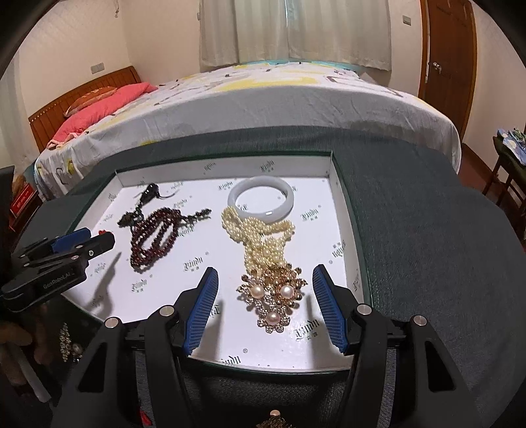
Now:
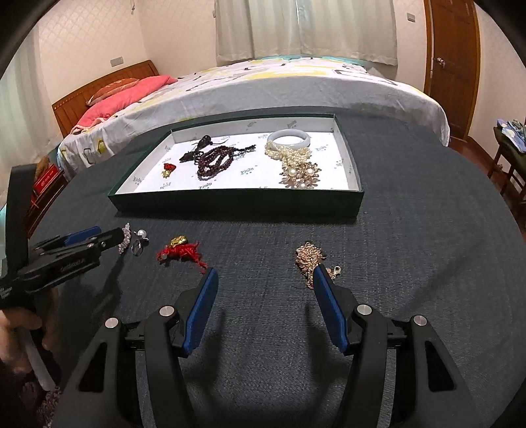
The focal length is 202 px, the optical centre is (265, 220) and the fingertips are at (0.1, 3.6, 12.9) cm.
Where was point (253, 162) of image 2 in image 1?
[204, 244]
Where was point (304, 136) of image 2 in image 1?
[284, 188]
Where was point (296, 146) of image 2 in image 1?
[269, 217]
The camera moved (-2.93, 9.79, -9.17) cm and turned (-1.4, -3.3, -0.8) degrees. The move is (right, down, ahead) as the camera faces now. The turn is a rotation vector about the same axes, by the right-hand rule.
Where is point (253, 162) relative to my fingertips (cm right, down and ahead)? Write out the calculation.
Match in image 1: (204, 244)
Lens distortion: small
With the camera's turn undone = (204, 244) rotated by (1.4, 3.3, 0.8) degrees = (216, 238)
Parallax in y = 238 - 162 = 76 px
Pixels from centre = 238 - 220 = 18 px
Depth = (focal length · move down - pixels from centre · move ahead) / parallax = (202 · 9.79 - 18 · (-9.17)) / 76 = (1977.58 - (-165.06)) / 76 = 2142.64 / 76 = 28.2 cm
Right of the camera ≈ -1.7 cm
Down from the camera ≈ -8.4 cm
Offset = (right, down, depth) - fingertips = (-1.7, -8.4, 28.2) - (0.1, 3.6, 12.9) = (-1.8, -12.0, 15.3) cm
Would closing now pinch that exact spot? no
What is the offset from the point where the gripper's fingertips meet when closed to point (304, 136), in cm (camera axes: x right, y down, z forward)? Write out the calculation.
Match in image 1: (284, 188)
Lens distortion: too large to triangulate
Depth ≈ 30.2 cm
Right of the camera ≈ 6.3 cm
Down from the camera ≈ -13.6 cm
Offset = (right, down, depth) - fingertips = (6.3, -13.6, 30.2) - (0.1, 3.6, 12.9) = (6.2, -17.2, 17.3) cm
Would closing now pinch that exact spot? no
